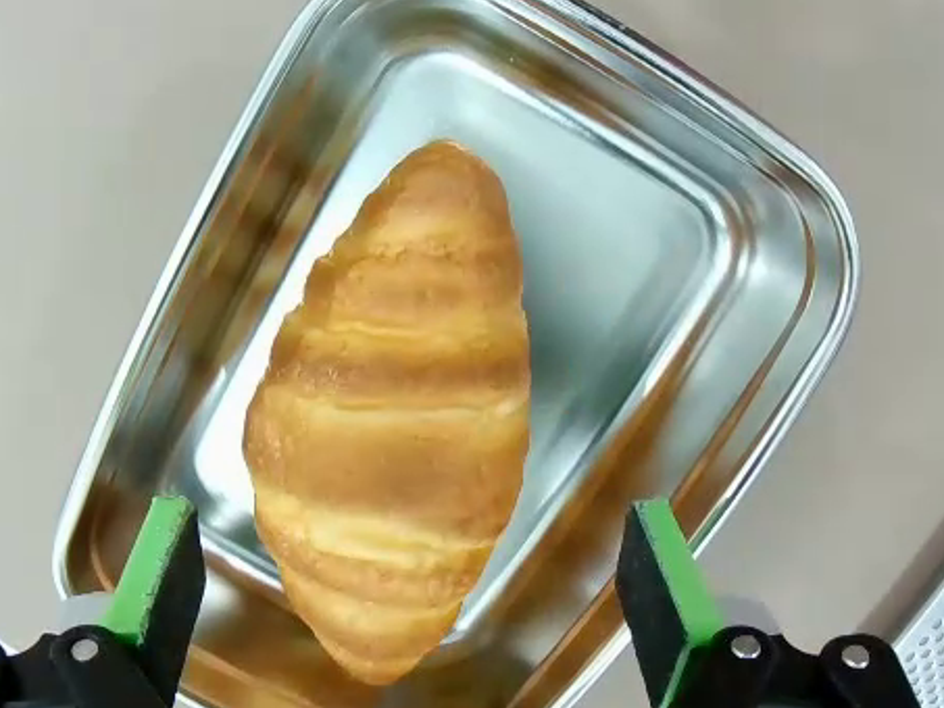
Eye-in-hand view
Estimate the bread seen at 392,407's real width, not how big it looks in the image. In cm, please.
6.3 centimetres

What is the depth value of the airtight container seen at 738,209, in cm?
17.8 centimetres

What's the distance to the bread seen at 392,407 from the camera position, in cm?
15.9 centimetres

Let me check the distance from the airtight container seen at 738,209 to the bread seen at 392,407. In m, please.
0.099 metres

